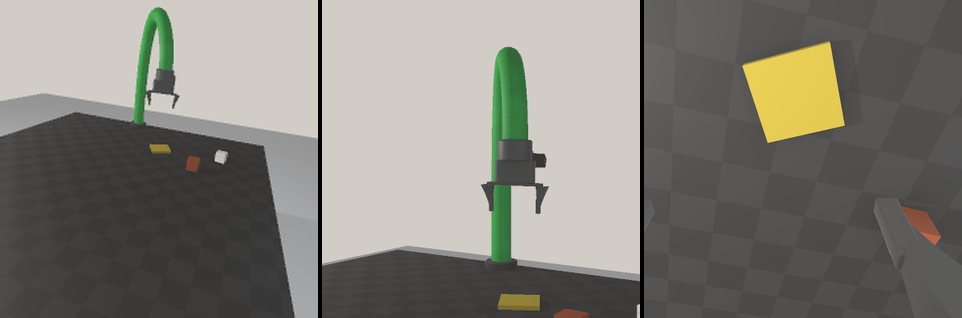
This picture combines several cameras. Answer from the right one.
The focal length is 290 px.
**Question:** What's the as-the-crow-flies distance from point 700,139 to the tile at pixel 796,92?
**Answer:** Roughly 119 mm.

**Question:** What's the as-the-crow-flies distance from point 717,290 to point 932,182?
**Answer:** Roughly 346 mm.

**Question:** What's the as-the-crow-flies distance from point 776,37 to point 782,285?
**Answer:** Roughly 351 mm.

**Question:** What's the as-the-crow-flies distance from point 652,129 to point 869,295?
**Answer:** Roughly 388 mm.

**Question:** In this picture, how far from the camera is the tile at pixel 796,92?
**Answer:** I'd estimate 280 mm.

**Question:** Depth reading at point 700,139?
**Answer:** The camera is 312 mm from point 700,139.

